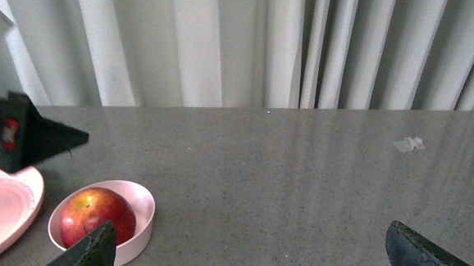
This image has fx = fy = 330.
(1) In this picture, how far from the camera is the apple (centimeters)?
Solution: 35.3 cm
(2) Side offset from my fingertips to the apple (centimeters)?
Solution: left 14.8 cm
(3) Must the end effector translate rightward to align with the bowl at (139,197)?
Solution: nope
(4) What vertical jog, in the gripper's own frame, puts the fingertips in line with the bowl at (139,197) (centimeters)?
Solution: down 19.2 cm
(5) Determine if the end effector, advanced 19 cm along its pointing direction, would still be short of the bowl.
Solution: yep
